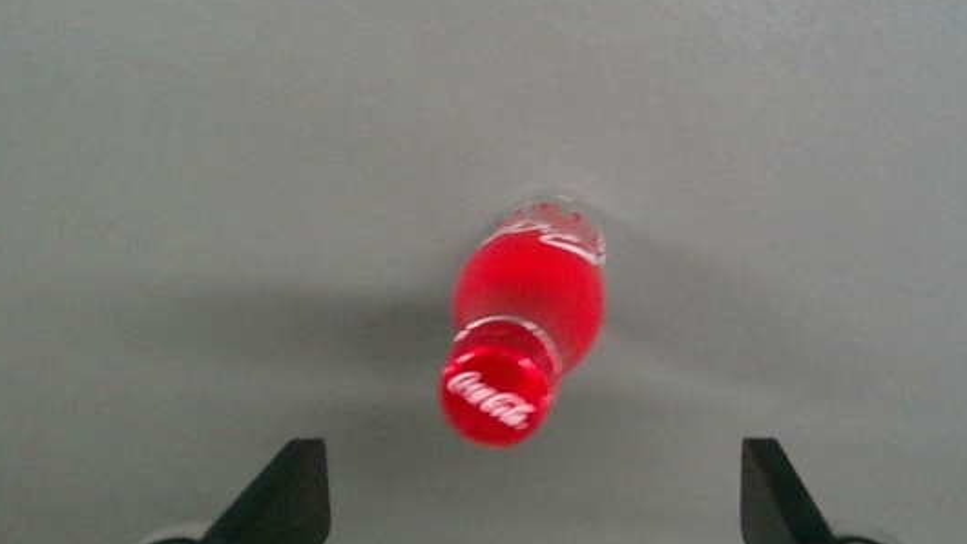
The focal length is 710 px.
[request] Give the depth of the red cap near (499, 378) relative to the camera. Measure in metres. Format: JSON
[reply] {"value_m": 0.150}
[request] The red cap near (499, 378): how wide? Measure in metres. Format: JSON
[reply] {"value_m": 0.025}
